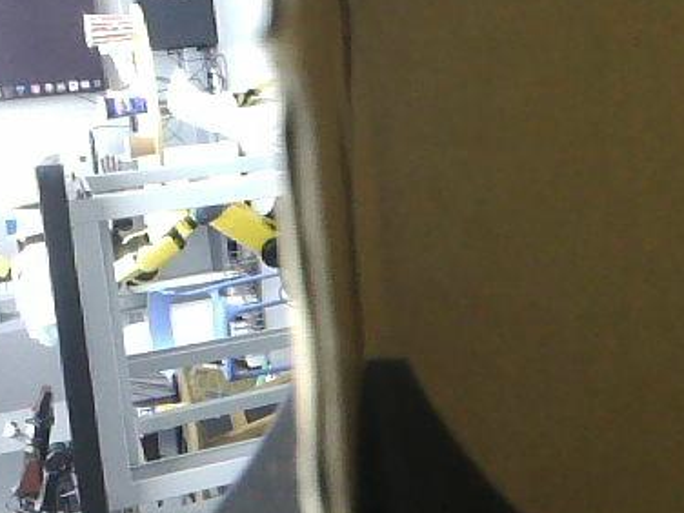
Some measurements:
**Question:** How distant is pixel column 261, row 501 from pixel column 93, row 288 (cm)?
**Answer:** ~211 cm

**Question:** Is pixel column 159, row 484 more in the foreground than pixel column 88, row 60?
**Answer:** yes

**Question:** Is pixel column 66, row 68 nearer to the camera than pixel column 62, row 208, or the other way round?
**Answer:** pixel column 62, row 208

**Question:** Estimate the distance between the camera and pixel column 261, row 501. In cm, please.
**Answer:** ~8 cm

**Question:** Length of the straight line joining pixel column 62, row 208 and pixel column 159, row 484 (cm)?
**Answer:** ~68 cm

**Question:** Say how far pixel column 88, row 253 is from pixel column 66, row 68. In cm, please.
**Answer:** ~451 cm

**Question:** How far does the camera sit from pixel column 88, row 253 (cm)?
**Answer:** ~211 cm

